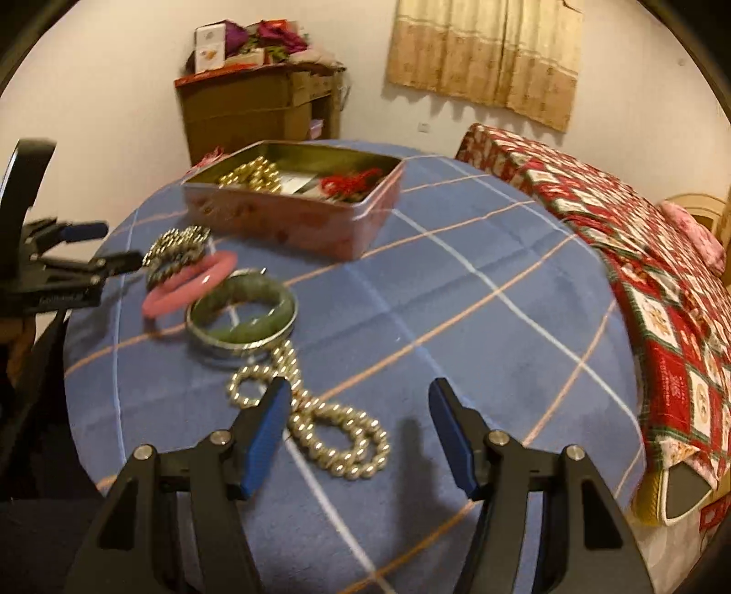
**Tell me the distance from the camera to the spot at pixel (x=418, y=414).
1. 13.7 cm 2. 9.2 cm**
1.

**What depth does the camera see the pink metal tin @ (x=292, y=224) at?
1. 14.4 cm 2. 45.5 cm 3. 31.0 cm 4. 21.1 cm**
4.

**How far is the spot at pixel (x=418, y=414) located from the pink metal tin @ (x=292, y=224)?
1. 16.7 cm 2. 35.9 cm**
1.

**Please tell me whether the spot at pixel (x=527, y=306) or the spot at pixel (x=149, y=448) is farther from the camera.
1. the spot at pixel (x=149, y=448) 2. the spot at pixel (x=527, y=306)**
2.

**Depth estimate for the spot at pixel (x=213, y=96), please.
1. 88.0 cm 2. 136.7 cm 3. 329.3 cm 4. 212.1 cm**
1.

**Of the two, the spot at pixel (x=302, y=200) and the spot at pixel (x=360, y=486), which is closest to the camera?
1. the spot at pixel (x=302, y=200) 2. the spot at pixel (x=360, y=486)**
2.

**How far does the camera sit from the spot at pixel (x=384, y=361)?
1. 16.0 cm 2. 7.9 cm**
1.

